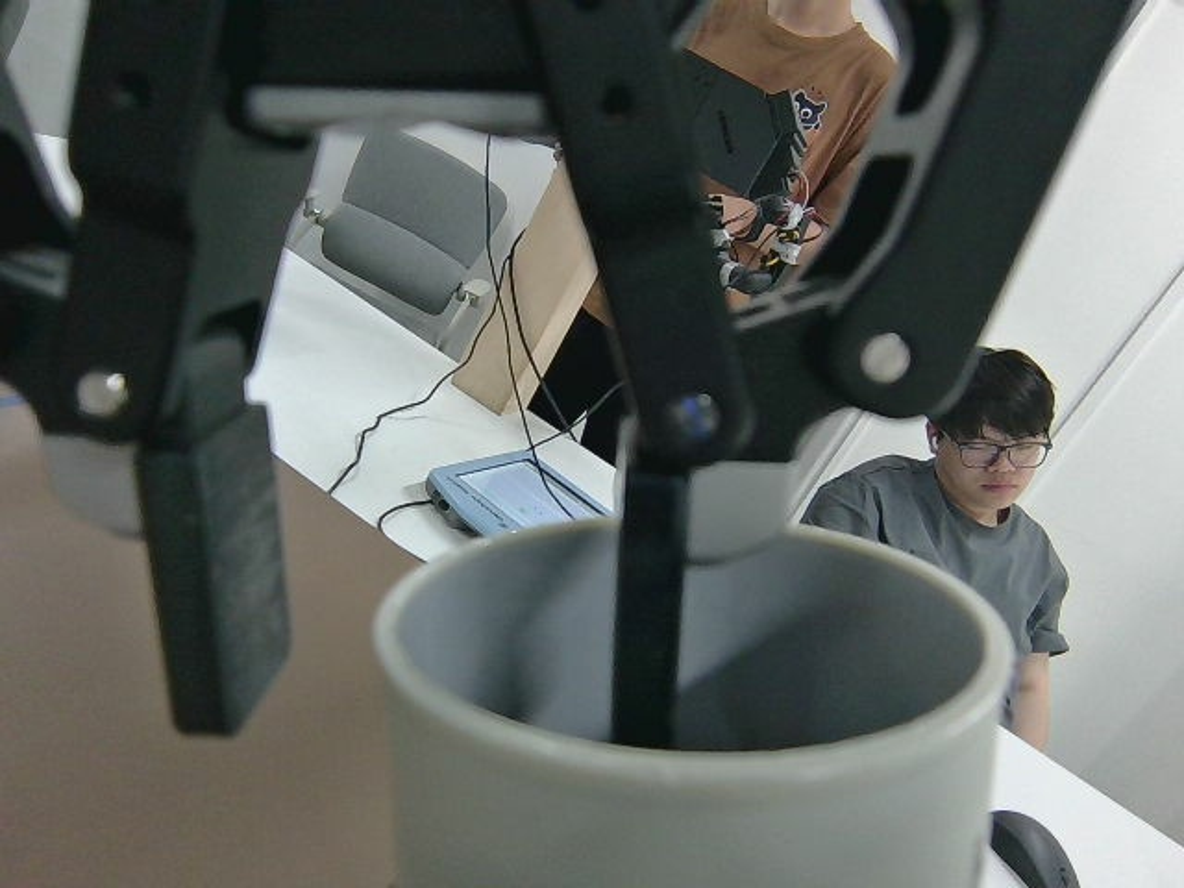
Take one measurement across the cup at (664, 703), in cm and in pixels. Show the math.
Real size: about 7.2 cm
Edge pixels: (391, 703), (998, 703)
Size in the image = 998 - 391 = 607 px
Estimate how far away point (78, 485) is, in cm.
9.9
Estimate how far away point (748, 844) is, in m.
0.085
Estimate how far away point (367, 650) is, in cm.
49.7
